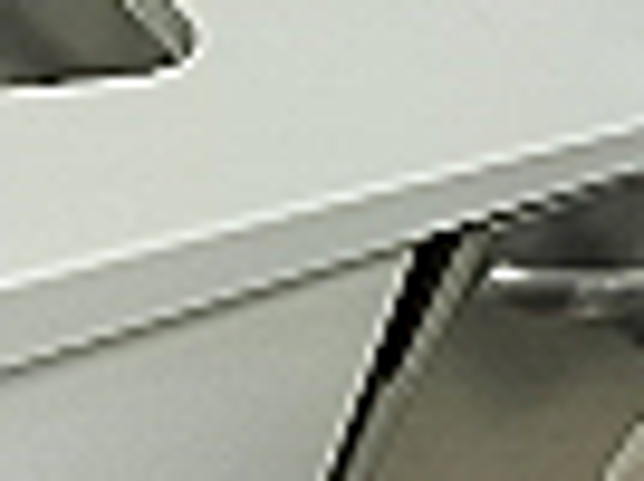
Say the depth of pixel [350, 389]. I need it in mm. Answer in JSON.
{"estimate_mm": 545}

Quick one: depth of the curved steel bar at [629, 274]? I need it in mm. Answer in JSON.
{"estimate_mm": 526}

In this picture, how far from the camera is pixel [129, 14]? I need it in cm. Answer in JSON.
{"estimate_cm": 49.0}

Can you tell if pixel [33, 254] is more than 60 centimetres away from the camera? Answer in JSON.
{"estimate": false}

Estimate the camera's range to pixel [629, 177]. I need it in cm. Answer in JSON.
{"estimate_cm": 53.4}

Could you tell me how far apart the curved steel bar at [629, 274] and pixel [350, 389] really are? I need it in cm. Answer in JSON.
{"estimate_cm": 18.8}

